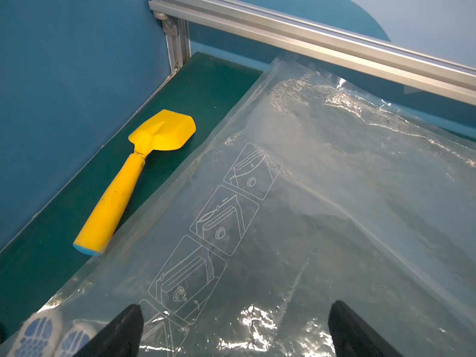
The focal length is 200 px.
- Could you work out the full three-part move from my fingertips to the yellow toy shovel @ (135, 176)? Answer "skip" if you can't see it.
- left by 10.5 centimetres; up by 0.0 centimetres; forward by 12.8 centimetres
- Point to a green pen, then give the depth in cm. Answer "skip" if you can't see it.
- skip
